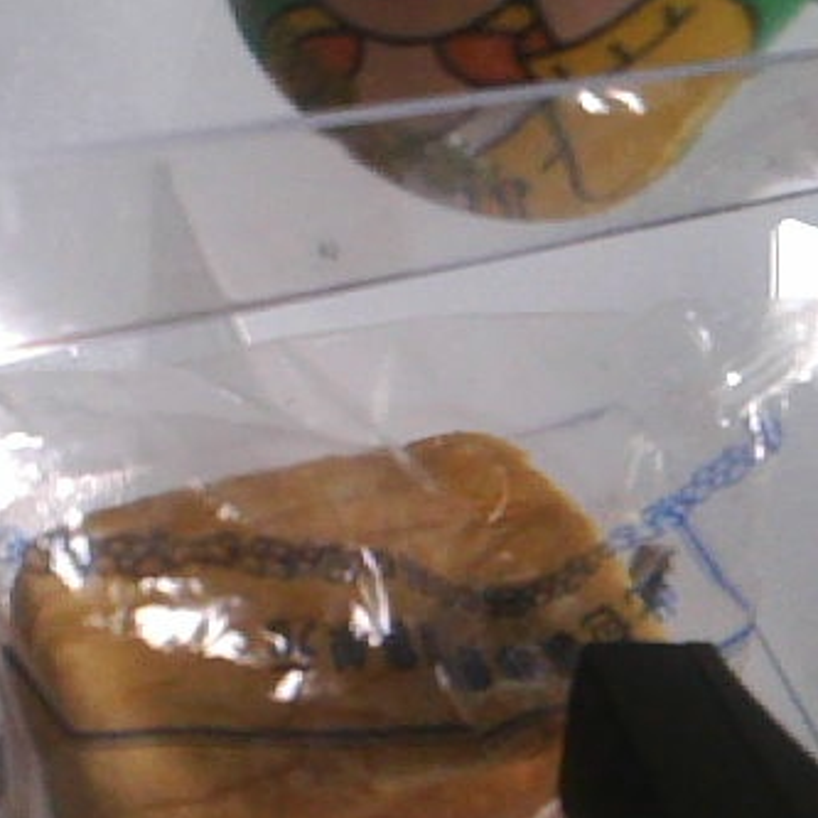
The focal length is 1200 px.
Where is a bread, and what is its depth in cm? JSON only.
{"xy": [288, 679], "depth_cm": 11.9}
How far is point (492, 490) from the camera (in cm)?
14.2
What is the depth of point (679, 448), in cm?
40.1
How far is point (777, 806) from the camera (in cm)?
8.7
